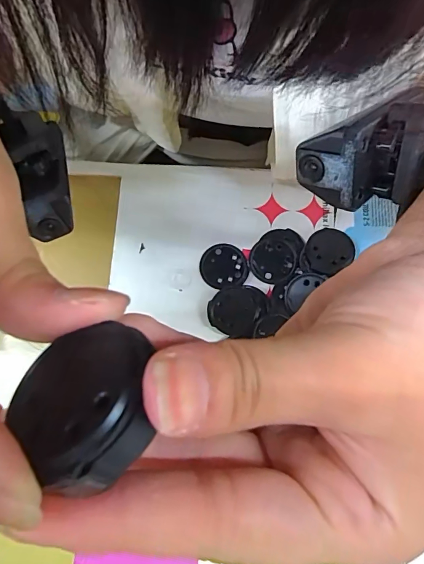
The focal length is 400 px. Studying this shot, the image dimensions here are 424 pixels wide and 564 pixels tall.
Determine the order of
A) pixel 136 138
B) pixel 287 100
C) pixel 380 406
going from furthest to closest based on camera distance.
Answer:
pixel 136 138 → pixel 287 100 → pixel 380 406

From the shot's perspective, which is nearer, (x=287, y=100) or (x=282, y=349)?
(x=282, y=349)

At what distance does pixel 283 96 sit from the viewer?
0.597ft

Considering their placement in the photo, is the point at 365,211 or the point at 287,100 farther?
the point at 365,211

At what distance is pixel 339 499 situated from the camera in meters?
0.08

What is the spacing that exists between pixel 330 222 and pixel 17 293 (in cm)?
21.6

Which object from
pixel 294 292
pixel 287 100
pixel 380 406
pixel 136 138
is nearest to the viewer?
pixel 380 406

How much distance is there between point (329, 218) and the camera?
0.848ft

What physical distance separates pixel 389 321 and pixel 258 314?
162mm

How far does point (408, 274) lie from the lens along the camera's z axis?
3.45 inches

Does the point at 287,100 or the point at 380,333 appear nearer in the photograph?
the point at 380,333

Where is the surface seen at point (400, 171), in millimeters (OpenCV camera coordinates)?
(71, -42, 146)

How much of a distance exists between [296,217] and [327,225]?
0.070 feet

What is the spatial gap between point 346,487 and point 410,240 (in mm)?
67

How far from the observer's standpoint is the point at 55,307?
0.08m

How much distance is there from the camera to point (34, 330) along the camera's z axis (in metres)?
0.08

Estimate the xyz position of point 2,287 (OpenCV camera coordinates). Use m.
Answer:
(-0.042, 0.001, 0.082)

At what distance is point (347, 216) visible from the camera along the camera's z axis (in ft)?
0.84

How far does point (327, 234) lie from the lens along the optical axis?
248 millimetres

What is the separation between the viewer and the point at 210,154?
30.6 cm

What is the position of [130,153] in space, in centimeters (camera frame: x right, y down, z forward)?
(-6.3, -10.0, 31.0)

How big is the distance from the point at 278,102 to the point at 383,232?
117 millimetres
